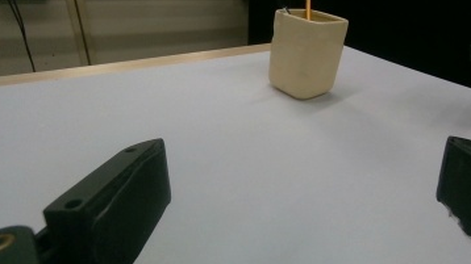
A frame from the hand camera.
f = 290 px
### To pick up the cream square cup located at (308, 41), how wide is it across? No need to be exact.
10 centimetres

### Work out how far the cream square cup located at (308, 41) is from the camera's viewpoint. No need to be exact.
37 centimetres

